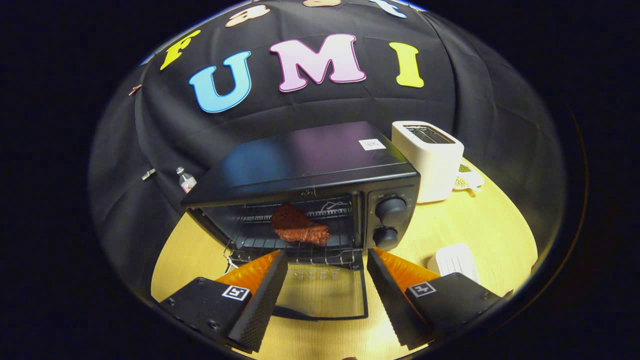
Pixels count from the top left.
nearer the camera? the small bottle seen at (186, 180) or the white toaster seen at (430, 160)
Should be the white toaster.

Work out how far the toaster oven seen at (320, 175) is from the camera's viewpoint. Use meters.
0.170 meters, roughly.

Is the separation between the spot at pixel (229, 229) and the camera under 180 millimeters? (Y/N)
N

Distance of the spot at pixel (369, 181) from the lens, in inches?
6.0 inches, roughly.

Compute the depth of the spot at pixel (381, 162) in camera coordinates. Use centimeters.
The camera is 17.1 centimeters from the spot at pixel (381, 162).

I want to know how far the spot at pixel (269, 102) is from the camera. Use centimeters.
Roughly 55.1 centimeters from the viewpoint.

